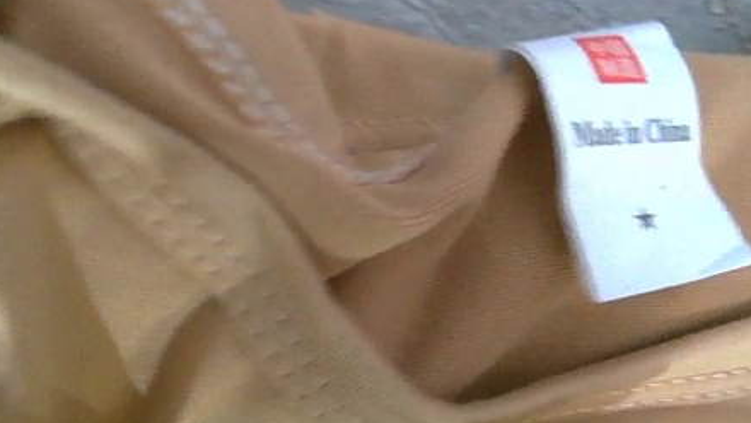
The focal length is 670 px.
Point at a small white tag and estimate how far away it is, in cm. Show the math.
Pixel: (652, 227)
Edges: (600, 31), (677, 284)
Size in pixels = sqrt((677 - 600)^2 + (284 - 31)^2) = 264 px
True size ≈ 3.7 cm
Depth = focal length * true size / size in pixels = 670 * 3.7 / 264 = 9.4 cm
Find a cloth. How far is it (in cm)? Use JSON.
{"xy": [236, 244], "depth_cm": 7.4}
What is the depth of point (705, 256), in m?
0.091
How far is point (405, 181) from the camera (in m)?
0.090
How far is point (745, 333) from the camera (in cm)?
9.1
